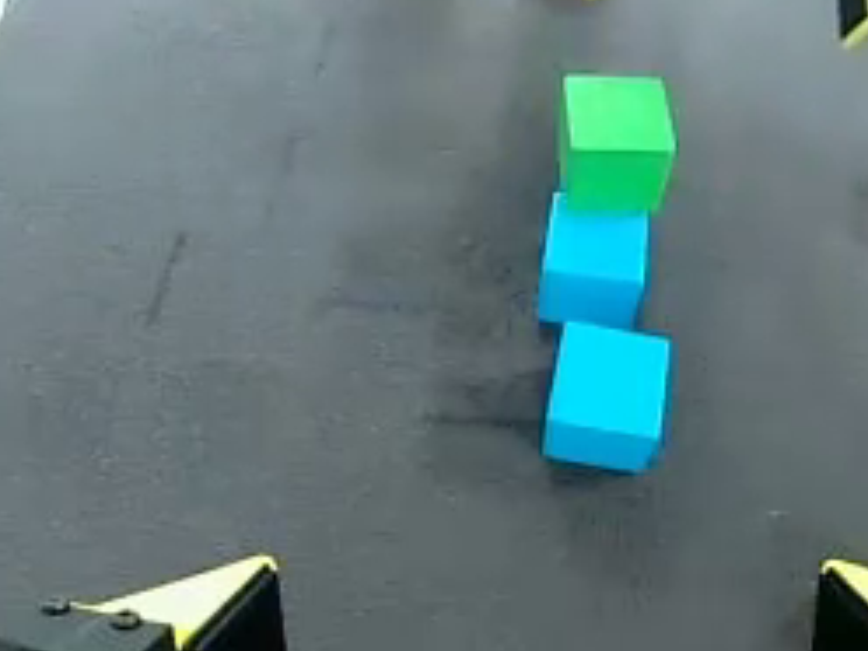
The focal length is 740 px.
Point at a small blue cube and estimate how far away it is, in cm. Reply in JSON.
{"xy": [607, 390], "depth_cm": 19.7}
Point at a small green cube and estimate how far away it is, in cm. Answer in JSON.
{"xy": [617, 127], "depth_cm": 20.7}
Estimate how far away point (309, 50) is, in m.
0.302
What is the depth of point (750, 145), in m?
0.288
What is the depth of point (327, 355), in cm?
22.9
